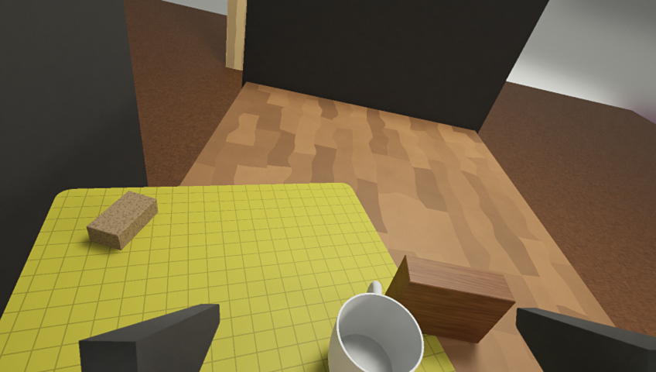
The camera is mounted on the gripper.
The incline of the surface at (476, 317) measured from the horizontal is 90°.
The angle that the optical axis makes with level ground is 36°.
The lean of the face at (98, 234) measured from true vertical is 1°.
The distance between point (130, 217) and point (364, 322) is 300 mm.
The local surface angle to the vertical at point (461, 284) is 90°.
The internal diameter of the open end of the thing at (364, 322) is 78 mm.
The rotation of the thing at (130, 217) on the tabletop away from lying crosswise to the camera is 79°.
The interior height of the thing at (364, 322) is 64 mm.
